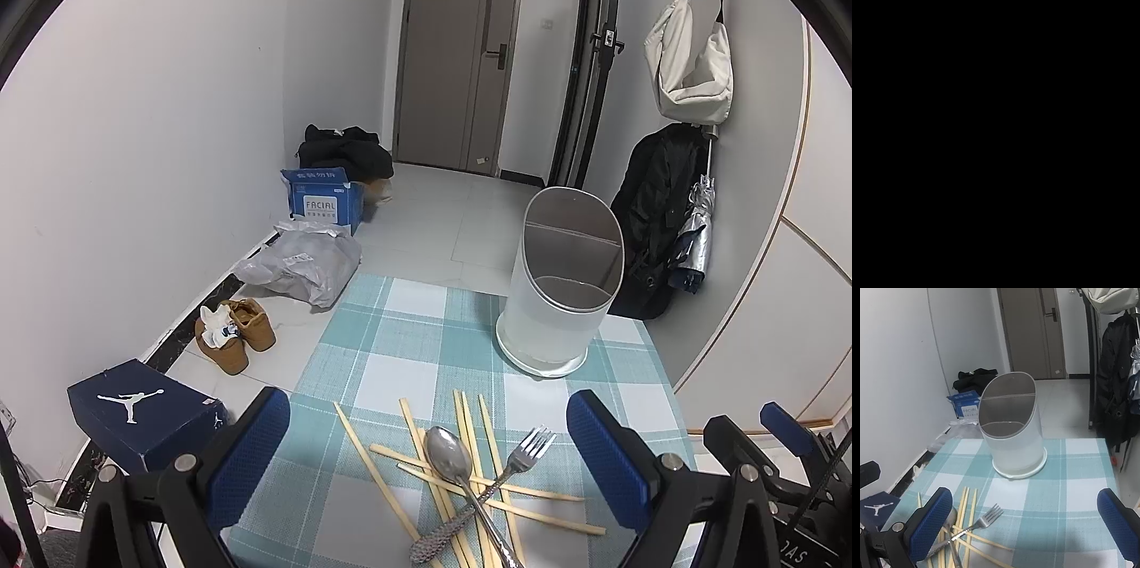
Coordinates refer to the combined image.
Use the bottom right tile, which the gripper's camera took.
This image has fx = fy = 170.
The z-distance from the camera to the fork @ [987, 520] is twenty-six centimetres.
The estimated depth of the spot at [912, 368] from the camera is one hundred six centimetres.
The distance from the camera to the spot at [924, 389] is one hundred eighteen centimetres.
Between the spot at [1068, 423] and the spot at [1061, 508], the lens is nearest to the spot at [1061, 508].
